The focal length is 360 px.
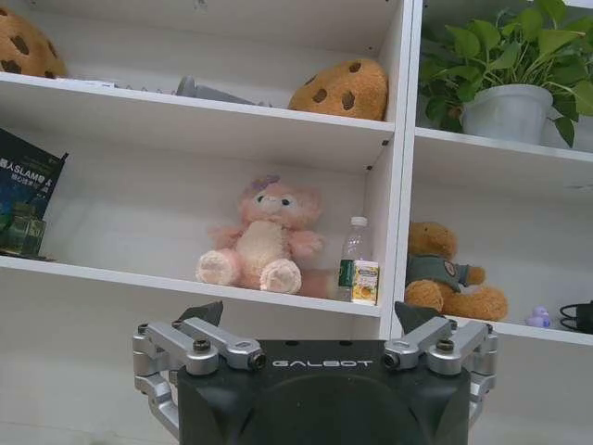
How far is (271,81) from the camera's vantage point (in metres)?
0.97

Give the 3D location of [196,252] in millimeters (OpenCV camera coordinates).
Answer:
(-227, 67, 866)

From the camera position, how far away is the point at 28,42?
0.82 m

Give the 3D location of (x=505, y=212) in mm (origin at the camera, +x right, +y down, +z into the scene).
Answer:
(540, -30, 910)

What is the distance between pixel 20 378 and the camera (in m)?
0.80

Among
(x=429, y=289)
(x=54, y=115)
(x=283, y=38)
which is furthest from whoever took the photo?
(x=283, y=38)

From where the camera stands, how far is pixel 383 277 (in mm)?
638

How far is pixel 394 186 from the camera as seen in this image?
26.30 inches

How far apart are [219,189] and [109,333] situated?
0.42 meters

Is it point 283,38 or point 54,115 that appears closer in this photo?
point 54,115

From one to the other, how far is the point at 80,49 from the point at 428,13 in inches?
35.29

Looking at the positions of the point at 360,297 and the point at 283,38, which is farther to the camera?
the point at 283,38

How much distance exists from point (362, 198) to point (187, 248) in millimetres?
445

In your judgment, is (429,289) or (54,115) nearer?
(429,289)

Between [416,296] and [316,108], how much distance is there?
0.46 m

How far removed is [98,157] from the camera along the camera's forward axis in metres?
0.91

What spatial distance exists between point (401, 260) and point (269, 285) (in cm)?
23.8

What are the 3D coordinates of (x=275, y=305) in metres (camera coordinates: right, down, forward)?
(-0.038, 0.189, 0.847)

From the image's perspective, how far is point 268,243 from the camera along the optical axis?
742 millimetres

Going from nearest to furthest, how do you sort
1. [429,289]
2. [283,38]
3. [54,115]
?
[429,289], [54,115], [283,38]

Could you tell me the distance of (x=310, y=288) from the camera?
31.23 inches

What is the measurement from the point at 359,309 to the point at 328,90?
1.613ft

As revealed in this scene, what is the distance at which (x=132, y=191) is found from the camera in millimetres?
893
